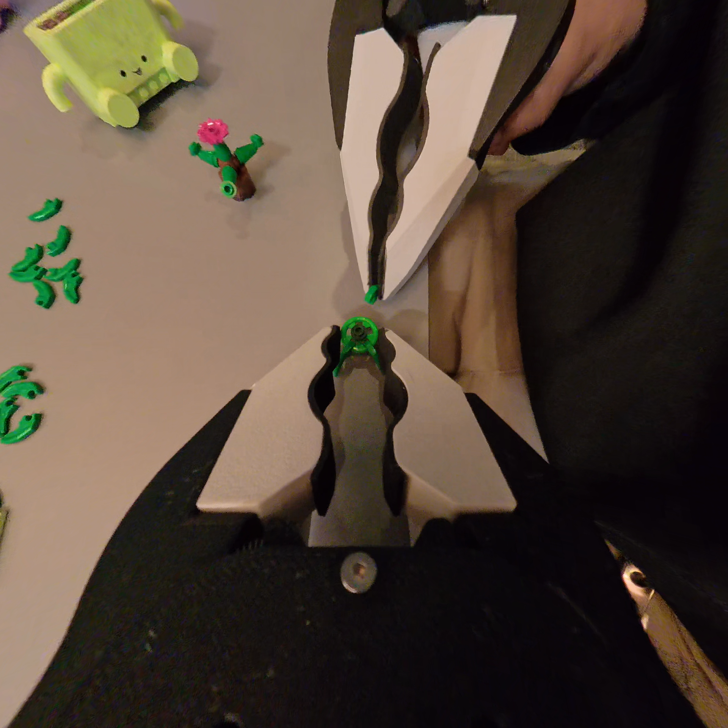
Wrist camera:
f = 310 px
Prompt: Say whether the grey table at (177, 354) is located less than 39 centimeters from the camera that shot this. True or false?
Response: True

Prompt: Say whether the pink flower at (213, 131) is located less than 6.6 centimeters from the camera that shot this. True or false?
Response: False

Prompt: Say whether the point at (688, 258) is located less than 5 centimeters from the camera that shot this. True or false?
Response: False

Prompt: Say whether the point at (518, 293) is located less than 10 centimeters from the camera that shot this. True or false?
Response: False

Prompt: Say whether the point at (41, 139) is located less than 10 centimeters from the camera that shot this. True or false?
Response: False

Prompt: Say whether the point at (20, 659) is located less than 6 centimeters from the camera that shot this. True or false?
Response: False

